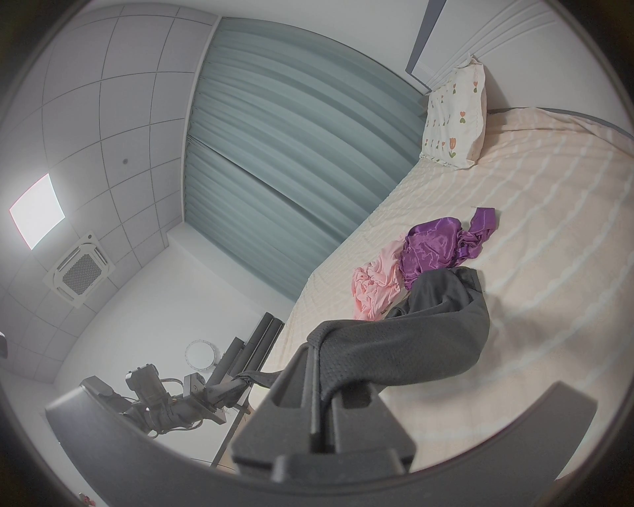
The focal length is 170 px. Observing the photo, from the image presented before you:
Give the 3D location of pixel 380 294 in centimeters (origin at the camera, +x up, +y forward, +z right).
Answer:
(-11.5, 46.1, 18.2)

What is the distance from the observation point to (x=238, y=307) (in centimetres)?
287.7

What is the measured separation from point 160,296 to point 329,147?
3440 millimetres

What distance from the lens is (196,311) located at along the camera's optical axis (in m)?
2.491

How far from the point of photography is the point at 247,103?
1.325 metres

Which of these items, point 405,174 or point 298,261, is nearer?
point 405,174

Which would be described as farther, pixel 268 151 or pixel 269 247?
pixel 269 247

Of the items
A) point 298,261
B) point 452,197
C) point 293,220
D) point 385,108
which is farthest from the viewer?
point 298,261

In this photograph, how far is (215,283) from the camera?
288.2cm

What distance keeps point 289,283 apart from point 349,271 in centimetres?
202.4

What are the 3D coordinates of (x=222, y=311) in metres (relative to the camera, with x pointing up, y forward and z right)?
(-1.018, 2.707, -1.659)

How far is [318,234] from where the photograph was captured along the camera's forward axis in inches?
80.38

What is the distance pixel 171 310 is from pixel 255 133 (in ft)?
9.785

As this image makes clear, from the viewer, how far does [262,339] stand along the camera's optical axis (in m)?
2.555

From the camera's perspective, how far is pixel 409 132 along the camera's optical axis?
112.9 cm

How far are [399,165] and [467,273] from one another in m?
1.377

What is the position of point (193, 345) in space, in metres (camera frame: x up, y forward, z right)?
(-1.470, 2.187, -1.976)

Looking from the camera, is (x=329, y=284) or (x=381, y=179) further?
(x=381, y=179)

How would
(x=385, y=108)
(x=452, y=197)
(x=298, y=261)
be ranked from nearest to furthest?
1. (x=452, y=197)
2. (x=385, y=108)
3. (x=298, y=261)

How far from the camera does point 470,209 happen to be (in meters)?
0.373

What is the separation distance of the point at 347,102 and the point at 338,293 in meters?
1.501

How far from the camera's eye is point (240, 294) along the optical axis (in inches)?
109.72

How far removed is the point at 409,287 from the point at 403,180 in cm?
96.6
